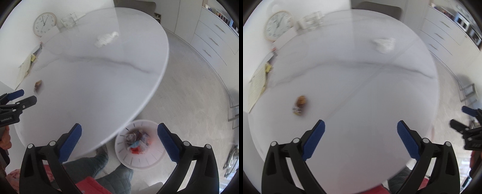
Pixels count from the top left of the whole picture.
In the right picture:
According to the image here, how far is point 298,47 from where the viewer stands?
37.0 centimetres

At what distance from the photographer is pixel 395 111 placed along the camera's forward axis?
23.0cm

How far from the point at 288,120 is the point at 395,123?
33.1 centimetres

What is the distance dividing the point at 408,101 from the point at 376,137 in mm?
135

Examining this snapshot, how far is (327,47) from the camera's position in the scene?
13.24 inches

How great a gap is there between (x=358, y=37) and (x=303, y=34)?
0.424 m

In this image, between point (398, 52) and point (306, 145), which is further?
point (398, 52)

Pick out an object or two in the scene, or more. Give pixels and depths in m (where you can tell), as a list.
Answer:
- yellow note (257, 83)
- brown snack wrapper (300, 105): 0.228 m
- round white table (356, 83): 0.264 m
- round wall clock (278, 25)
- crumpled white tissue (384, 45): 0.296 m
- clear glass holder (311, 20)

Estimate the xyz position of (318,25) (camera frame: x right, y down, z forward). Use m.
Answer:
(-0.296, -0.499, 0.444)

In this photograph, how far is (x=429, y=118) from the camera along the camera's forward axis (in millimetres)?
217

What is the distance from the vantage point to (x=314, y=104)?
0.809 ft

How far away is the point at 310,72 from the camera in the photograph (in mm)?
290

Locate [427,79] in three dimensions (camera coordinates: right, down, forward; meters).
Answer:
(0.242, -0.065, 0.264)

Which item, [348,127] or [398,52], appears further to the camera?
[398,52]

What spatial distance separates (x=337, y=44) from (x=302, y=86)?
224 mm

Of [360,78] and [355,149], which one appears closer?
[355,149]

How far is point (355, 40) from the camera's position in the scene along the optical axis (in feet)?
1.127

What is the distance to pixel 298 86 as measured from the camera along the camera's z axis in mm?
273
